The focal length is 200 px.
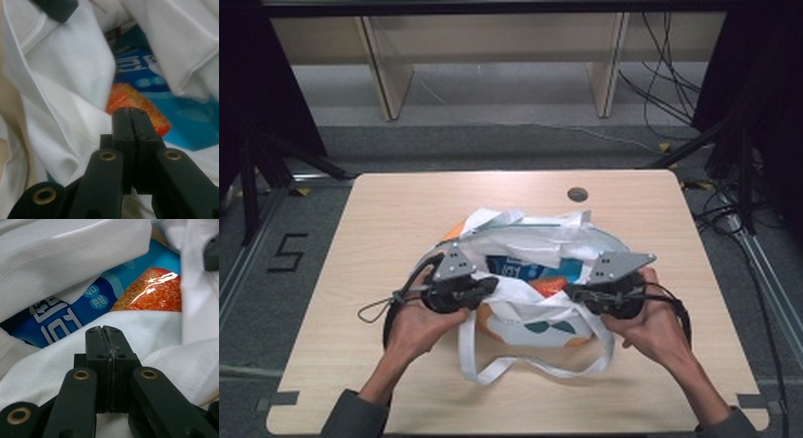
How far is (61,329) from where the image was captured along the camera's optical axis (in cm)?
18.5

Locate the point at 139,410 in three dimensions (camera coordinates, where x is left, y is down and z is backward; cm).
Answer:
(-1.0, 2.8, -6.9)

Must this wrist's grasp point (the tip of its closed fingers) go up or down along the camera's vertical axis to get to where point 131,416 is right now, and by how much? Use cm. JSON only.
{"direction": "down", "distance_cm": 2.5}

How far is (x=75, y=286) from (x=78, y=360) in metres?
0.120

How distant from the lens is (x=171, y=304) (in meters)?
0.178

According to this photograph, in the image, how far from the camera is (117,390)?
7.9 centimetres

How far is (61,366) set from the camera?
101 mm

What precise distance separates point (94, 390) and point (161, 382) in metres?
0.023

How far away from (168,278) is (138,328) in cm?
7.9

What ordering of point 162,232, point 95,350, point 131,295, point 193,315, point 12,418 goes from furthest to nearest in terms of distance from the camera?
point 162,232
point 131,295
point 193,315
point 95,350
point 12,418

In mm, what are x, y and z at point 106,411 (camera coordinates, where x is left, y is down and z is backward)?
(1, 34, -80)

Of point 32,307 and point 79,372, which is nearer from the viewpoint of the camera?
point 79,372

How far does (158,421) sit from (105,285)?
0.161 metres

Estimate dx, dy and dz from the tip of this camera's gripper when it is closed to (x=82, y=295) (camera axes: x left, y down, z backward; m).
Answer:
(0.024, -0.040, -0.082)

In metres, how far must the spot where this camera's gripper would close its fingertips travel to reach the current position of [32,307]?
0.119

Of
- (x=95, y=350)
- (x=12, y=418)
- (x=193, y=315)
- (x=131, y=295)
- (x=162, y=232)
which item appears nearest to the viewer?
(x=12, y=418)

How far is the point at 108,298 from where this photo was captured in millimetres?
190

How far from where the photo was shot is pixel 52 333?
185 millimetres

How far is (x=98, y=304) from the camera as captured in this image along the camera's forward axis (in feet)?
0.622

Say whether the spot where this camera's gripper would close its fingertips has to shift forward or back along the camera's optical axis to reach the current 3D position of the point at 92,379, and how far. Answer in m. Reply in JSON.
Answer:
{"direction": "back", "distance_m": 0.047}

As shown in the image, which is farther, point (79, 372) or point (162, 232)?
point (162, 232)

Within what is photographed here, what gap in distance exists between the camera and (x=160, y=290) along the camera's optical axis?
184 mm

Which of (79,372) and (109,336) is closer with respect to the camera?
(79,372)

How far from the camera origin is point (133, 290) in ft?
0.617

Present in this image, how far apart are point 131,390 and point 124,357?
0.013 meters

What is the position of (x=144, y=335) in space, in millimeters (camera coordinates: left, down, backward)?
(-22, 4, -130)

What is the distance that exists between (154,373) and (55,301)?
5.97 inches
